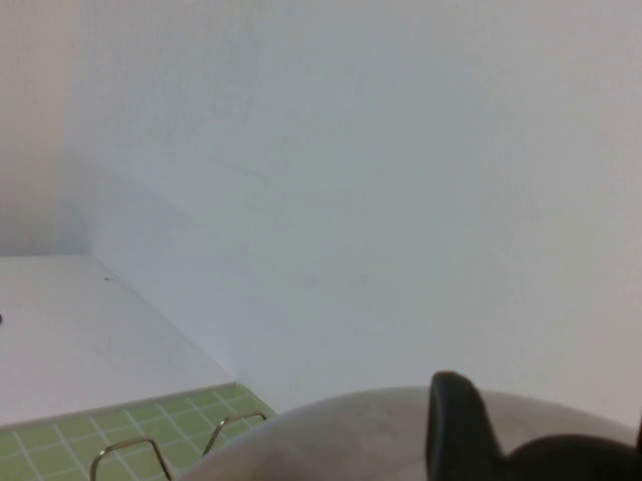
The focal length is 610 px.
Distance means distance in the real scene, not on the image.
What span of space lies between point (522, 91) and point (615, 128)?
0.071 meters

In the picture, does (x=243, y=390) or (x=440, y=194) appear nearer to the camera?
(x=440, y=194)

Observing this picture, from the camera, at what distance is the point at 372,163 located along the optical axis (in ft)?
1.789

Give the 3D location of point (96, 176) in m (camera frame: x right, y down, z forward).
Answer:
(-0.365, -0.127, 1.008)

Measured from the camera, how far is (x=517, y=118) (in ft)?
1.429

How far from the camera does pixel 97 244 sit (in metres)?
1.026

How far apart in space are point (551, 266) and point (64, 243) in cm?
94.5

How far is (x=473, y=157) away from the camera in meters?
0.464

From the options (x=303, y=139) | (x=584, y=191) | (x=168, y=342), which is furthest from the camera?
(x=168, y=342)

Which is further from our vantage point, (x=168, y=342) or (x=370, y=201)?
(x=168, y=342)

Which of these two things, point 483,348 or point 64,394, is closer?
point 483,348

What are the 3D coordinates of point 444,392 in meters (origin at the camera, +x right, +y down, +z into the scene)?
(0.022, 0.024, 0.107)

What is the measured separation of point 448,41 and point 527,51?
6.8cm

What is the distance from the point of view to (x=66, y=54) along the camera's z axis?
3.489ft

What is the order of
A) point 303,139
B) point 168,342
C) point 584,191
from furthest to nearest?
1. point 168,342
2. point 303,139
3. point 584,191

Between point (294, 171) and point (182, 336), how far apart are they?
14.22 inches

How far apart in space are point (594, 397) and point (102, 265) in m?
0.869

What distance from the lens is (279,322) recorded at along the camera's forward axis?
0.687 m

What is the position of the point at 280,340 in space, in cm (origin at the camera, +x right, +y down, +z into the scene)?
(-4.4, 9.8, 68.9)

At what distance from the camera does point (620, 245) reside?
390 mm

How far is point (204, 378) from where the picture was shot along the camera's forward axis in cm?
77.8

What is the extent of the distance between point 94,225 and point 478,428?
101.9cm

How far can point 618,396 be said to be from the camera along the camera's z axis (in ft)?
1.309
